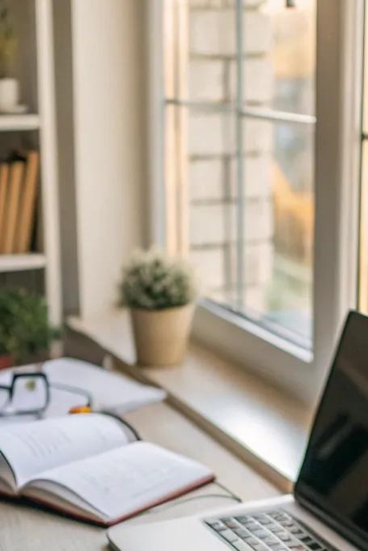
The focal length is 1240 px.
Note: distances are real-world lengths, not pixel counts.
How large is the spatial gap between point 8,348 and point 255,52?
0.84 meters

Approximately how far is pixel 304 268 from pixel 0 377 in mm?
605

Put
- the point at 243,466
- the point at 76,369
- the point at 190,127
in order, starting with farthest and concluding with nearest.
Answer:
the point at 190,127, the point at 76,369, the point at 243,466

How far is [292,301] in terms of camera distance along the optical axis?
2410 mm

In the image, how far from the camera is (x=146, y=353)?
2.47m

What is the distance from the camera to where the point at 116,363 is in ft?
8.51

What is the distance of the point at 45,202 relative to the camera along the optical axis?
282 centimetres

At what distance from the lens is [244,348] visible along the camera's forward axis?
8.13 ft

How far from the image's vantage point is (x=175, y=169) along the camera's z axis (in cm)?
285

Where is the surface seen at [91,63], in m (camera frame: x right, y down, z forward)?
(-0.21, -0.49, 2.91)

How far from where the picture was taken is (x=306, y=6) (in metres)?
2.24

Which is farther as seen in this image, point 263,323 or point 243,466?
point 263,323

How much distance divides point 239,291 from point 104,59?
68cm

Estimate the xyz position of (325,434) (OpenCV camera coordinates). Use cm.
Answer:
(19, 21, 163)

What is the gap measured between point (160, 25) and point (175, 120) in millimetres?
224

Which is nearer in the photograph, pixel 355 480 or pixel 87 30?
pixel 355 480

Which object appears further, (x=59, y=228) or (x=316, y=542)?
(x=59, y=228)

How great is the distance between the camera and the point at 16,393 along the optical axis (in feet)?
7.02

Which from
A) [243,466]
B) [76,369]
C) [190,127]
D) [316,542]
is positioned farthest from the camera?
[190,127]

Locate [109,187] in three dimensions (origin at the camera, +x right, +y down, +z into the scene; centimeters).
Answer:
(-17, -21, 297)

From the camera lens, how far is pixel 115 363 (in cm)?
260

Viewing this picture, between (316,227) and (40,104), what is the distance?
36.0 inches

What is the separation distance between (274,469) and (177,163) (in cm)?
116
